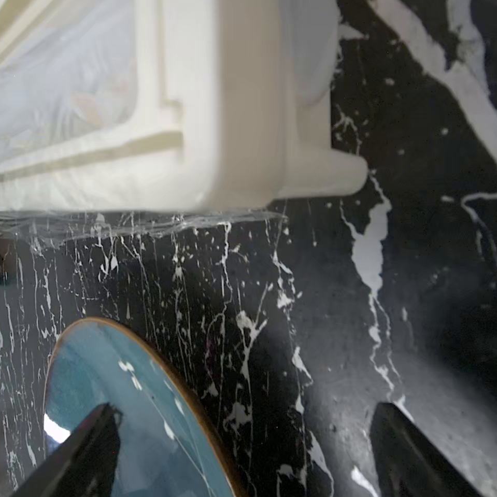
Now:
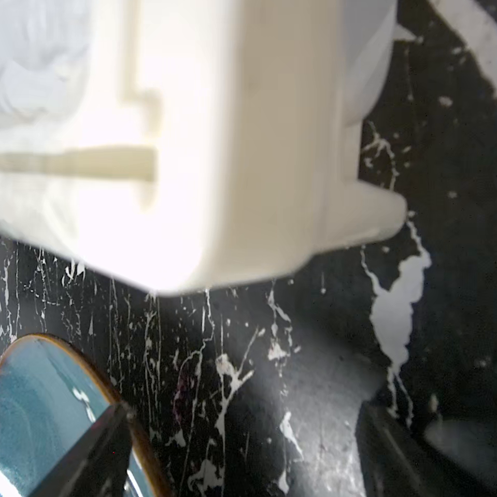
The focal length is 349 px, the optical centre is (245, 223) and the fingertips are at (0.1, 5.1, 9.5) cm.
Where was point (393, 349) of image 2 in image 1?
[370, 279]
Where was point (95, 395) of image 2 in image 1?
[141, 362]
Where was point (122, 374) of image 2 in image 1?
[159, 347]
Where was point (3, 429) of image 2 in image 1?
[60, 410]
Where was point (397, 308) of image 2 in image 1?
[371, 246]
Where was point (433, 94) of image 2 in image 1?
[380, 77]
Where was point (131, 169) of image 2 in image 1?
[169, 143]
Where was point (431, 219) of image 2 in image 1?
[388, 173]
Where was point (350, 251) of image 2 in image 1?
[331, 208]
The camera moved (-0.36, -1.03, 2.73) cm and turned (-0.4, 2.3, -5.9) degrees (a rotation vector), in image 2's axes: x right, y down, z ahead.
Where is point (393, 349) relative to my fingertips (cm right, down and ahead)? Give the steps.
Same point in image 1: (370, 279)
Lens distortion: small
With the camera's turn undone = (370, 279) rotated by (0.4, -2.3, 5.9) degrees = (348, 287)
Shift in y = 287 − 349 = -62 px
Pixels from centre = 287 − 223 = 64 px
Depth = (focal length × move down − pixels from centre × move ahead) ÷ shift = (349 × (-1.03) − 64 × 2.73) ÷ (-62) = (-359.47 − 174.72) ÷ (-62) = -534.19 ÷ (-62) = 8.6 cm
Right of the camera ≈ 3.6 cm
Down from the camera ≈ 2.9 cm
From the fingertips = (right, down, depth) − fingertips = (3.6, 2.9, 8.6) − (0.1, 5.1, 9.5) = (3.5, -2.2, -0.9) cm
Between the fingers? no
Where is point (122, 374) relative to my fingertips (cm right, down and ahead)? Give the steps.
Same point in image 1: (159, 347)
Lens distortion: small
With the camera's turn undone = (159, 347) rotated by (0.4, -2.3, 5.9) degrees = (132, 335)
Shift in y = 335 − 374 = -39 px
Pixels from centre = 335 − 223 = 112 px
Depth = (focal length × move down − pixels from centre × move ahead) ÷ shift = (349 × (-1.03) − 112 × 2.73) ÷ (-39) = (-359.47 − 305.76) ÷ (-39) = -665.23 ÷ (-39) = 17.1 cm
Right of the camera ≈ -6.0 cm
Down from the camera ≈ 6.9 cm
From the fingertips = (right, down, depth) − fingertips = (-6.0, 6.9, 17.1) − (0.1, 5.1, 9.5) = (-6.1, 1.8, 7.6) cm
Between the fingers? no
